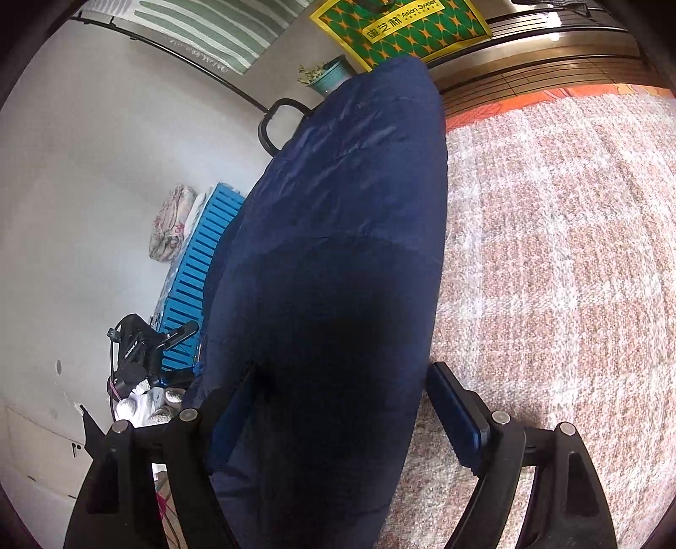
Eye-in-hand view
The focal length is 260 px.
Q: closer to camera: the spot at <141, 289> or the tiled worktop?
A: I don't see any tiled worktop in this image.
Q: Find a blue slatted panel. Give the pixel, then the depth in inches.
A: <198, 270>, 58.0 inches
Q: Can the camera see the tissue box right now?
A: no
